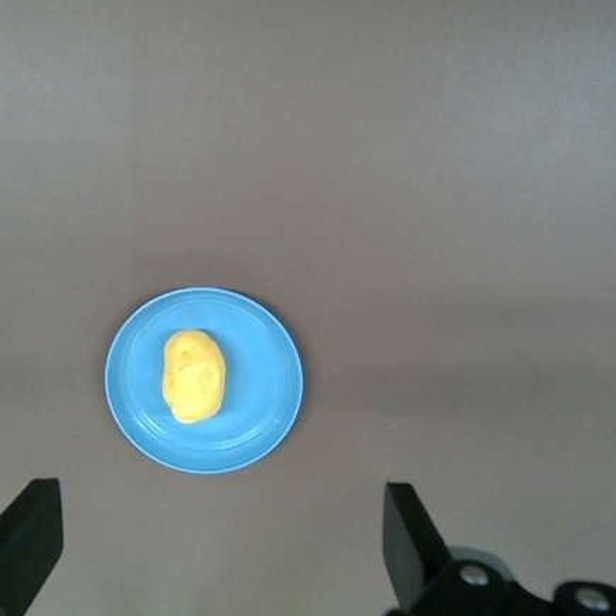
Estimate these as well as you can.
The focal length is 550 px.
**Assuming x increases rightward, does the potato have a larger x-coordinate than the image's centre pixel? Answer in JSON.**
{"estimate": "no"}

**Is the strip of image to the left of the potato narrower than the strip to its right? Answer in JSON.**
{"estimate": "yes"}

